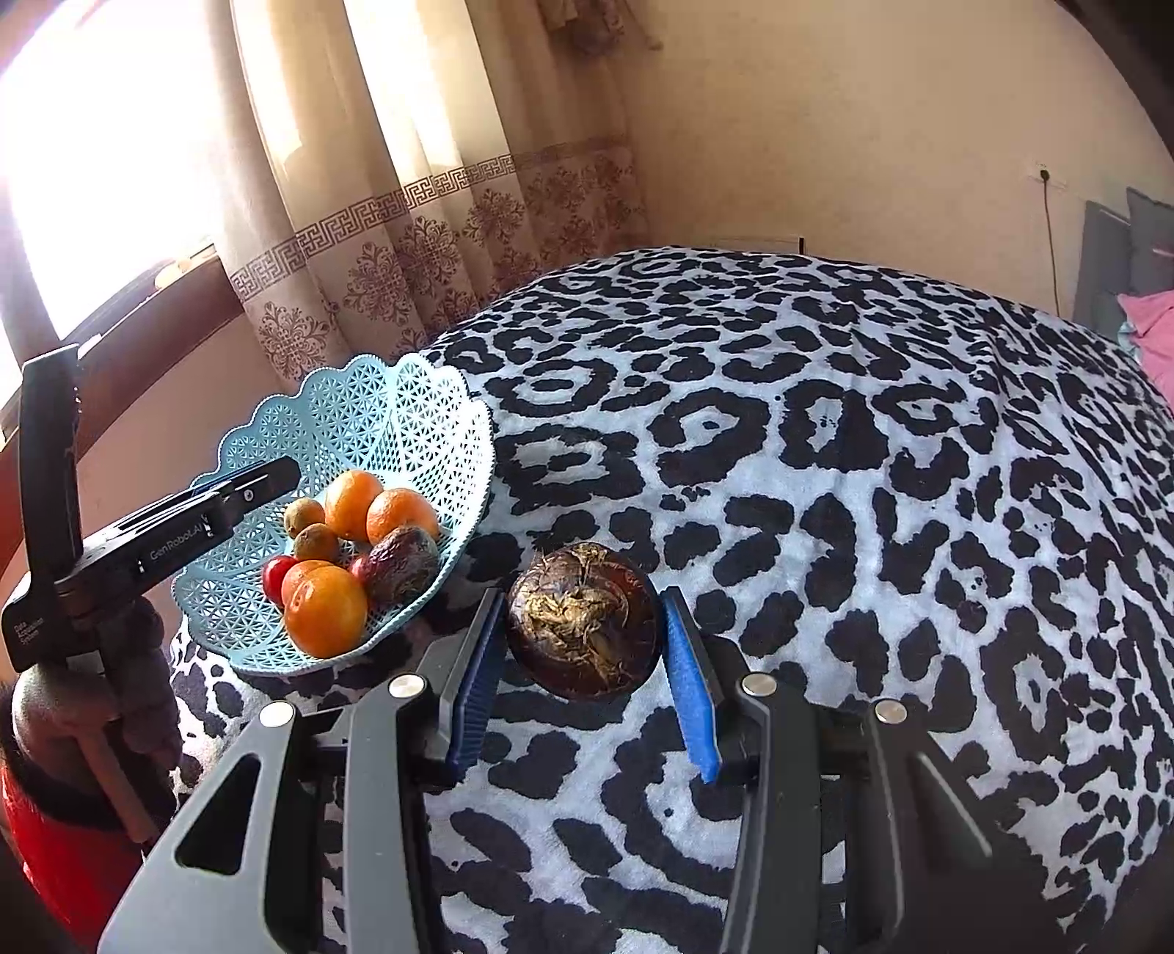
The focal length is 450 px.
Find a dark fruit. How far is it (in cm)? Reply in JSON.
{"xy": [585, 630], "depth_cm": 10.2}
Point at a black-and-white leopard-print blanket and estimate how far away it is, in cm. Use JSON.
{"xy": [910, 488], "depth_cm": 19.1}
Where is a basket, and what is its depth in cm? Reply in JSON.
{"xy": [409, 422], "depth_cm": 28.3}
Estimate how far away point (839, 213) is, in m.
1.125
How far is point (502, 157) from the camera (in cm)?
82.5
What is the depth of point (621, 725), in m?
0.154
